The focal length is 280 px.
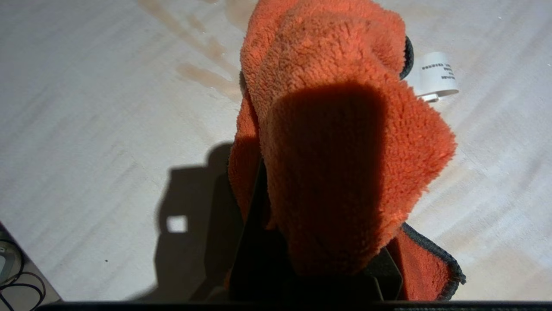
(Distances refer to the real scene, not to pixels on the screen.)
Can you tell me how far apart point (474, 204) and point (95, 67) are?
0.240 m

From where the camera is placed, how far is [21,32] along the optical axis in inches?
6.78

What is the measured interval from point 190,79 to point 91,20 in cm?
7.6

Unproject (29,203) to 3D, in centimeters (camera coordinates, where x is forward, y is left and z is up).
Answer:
(16.3, 14.7, -2.8)

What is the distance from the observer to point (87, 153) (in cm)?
16.0

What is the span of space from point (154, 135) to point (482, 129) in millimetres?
194

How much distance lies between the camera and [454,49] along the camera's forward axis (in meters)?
0.171

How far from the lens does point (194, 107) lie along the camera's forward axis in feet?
0.538

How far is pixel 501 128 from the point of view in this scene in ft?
0.535

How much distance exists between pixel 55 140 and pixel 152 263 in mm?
92

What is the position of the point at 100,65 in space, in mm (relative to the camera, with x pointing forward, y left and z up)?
(168, 108, 56)

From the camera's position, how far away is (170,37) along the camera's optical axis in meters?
0.171

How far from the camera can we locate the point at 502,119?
16.4cm

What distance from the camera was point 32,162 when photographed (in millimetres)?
162

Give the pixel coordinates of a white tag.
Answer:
[435,76]
